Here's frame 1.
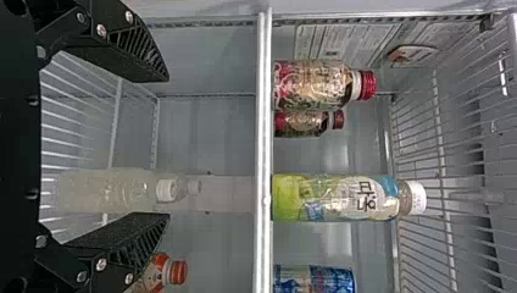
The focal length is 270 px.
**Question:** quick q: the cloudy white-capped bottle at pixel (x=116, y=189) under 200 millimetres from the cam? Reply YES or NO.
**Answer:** NO.

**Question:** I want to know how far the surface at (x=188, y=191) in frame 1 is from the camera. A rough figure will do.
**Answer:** The surface at (x=188, y=191) in frame 1 lies at roughly 480 millimetres from the camera.

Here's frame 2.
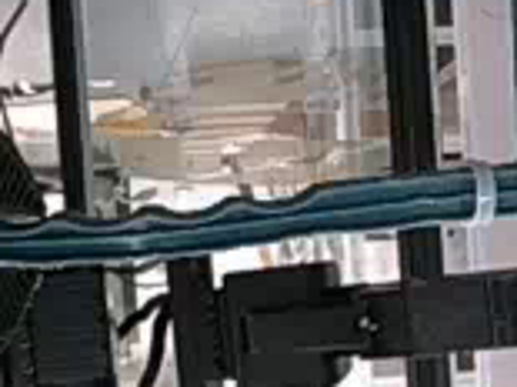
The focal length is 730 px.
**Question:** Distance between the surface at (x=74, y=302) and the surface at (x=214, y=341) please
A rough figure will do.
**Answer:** From the surface at (x=74, y=302) to the surface at (x=214, y=341) it is 74 millimetres.

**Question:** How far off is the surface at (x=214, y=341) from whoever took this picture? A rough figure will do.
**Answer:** From where the picture was taken, the surface at (x=214, y=341) is about 323 millimetres away.

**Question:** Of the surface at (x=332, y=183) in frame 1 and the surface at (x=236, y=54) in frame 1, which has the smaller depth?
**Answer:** Between the surface at (x=332, y=183) in frame 1 and the surface at (x=236, y=54) in frame 1, the lens is nearest to the surface at (x=332, y=183) in frame 1.

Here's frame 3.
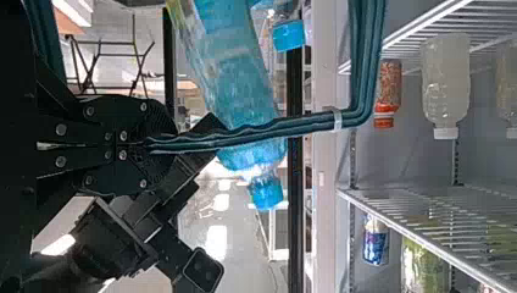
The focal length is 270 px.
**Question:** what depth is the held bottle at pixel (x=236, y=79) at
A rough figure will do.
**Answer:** The held bottle at pixel (x=236, y=79) appears at a camera distance of 181 millimetres.

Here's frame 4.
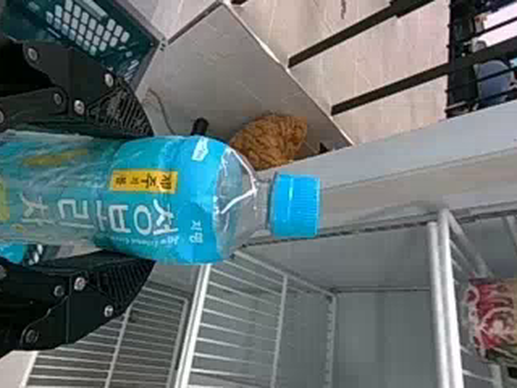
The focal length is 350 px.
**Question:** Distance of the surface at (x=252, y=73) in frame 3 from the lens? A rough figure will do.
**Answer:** The distance from the camera to the surface at (x=252, y=73) in frame 3 is 183 millimetres.

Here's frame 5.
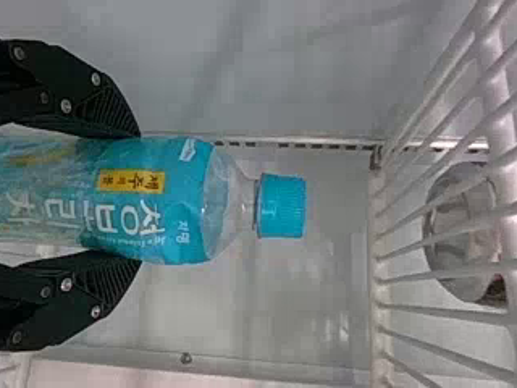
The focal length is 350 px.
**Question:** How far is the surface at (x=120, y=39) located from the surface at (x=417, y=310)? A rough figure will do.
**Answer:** The distance from the surface at (x=120, y=39) to the surface at (x=417, y=310) is 213 millimetres.

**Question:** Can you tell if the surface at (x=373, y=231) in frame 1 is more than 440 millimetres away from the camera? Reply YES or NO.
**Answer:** YES.

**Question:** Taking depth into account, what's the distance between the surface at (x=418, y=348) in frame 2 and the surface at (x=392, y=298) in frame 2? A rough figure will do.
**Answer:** The estimated distance from the surface at (x=392, y=298) in frame 2 to the surface at (x=418, y=348) in frame 2 is 22 millimetres.

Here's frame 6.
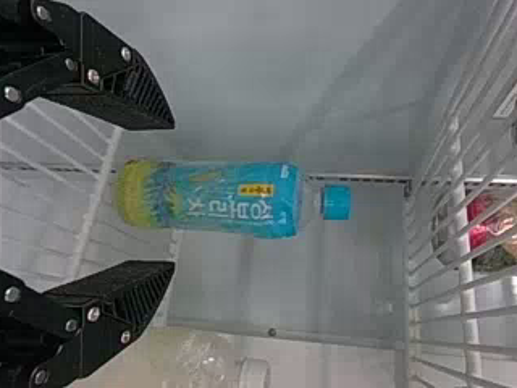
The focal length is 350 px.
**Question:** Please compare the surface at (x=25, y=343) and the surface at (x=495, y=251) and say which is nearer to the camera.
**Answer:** Between the surface at (x=25, y=343) and the surface at (x=495, y=251), the lens is nearest to the surface at (x=25, y=343).

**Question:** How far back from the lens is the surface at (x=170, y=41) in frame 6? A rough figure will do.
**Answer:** The depth at the surface at (x=170, y=41) in frame 6 is 248 millimetres.

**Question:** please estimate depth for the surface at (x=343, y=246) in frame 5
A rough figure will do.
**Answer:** The estimated depth of the surface at (x=343, y=246) in frame 5 from the camera is 307 millimetres.

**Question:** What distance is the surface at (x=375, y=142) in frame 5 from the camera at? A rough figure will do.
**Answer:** The range from the camera to the surface at (x=375, y=142) in frame 5 is 285 millimetres.

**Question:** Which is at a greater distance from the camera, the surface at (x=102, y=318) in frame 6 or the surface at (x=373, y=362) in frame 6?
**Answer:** Comparing how far the surface at (x=102, y=318) in frame 6 and the surface at (x=373, y=362) in frame 6 are from the camera, the farther is the surface at (x=373, y=362) in frame 6.

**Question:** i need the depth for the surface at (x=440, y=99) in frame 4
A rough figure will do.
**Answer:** Relative to the camera, the surface at (x=440, y=99) in frame 4 sits at a depth of 2943 millimetres.

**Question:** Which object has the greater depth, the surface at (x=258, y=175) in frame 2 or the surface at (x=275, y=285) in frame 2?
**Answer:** Between the surface at (x=258, y=175) in frame 2 and the surface at (x=275, y=285) in frame 2, the object deeper in the scene is the surface at (x=258, y=175) in frame 2.

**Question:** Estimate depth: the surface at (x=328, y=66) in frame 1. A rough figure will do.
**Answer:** The range from the camera to the surface at (x=328, y=66) in frame 1 is 313 millimetres.

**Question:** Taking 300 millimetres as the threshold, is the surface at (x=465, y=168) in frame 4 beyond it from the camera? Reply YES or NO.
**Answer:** NO.

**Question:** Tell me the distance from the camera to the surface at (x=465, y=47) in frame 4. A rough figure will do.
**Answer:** Relative to the camera, the surface at (x=465, y=47) in frame 4 sits at a depth of 3744 millimetres.

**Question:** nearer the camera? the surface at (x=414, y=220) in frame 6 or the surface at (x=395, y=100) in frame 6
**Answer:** In the comparison between the surface at (x=414, y=220) in frame 6 and the surface at (x=395, y=100) in frame 6, the closer to the camera is the surface at (x=395, y=100) in frame 6.

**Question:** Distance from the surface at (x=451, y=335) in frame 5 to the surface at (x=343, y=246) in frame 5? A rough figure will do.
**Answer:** The Euclidean distance from the surface at (x=343, y=246) in frame 5 to the surface at (x=451, y=335) in frame 5 measures 110 millimetres.

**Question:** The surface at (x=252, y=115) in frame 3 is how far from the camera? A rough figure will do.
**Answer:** The camera is separated from the surface at (x=252, y=115) in frame 3 by 183 millimetres.

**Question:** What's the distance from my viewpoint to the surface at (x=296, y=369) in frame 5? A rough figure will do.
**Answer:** The distance between the lens and the surface at (x=296, y=369) in frame 5 is 289 millimetres.

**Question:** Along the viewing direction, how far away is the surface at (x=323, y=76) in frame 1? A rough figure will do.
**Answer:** Looking through the camera, the surface at (x=323, y=76) in frame 1 is about 309 millimetres away.

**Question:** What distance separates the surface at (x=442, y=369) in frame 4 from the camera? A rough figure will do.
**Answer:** By my estimate, the surface at (x=442, y=369) in frame 4 is 233 millimetres from the camera.

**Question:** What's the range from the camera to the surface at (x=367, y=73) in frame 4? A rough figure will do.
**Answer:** The picture puts the surface at (x=367, y=73) in frame 4 at a depth of 1758 millimetres.

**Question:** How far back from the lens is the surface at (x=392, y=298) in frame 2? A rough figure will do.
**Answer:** The surface at (x=392, y=298) in frame 2 lies at roughly 286 millimetres from the camera.

